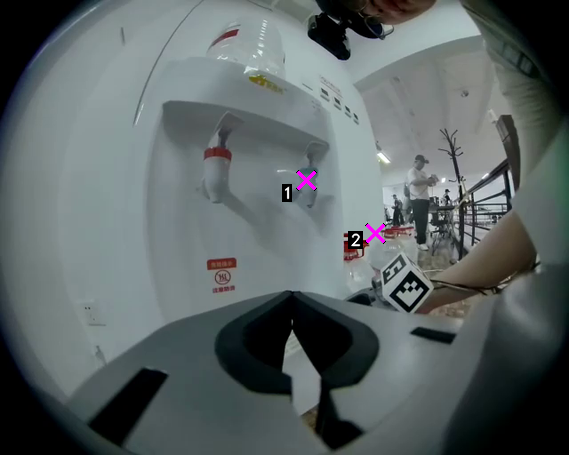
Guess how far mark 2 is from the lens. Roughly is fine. 961 mm.
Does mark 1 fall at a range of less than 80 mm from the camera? No.
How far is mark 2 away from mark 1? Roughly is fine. 1057 mm.
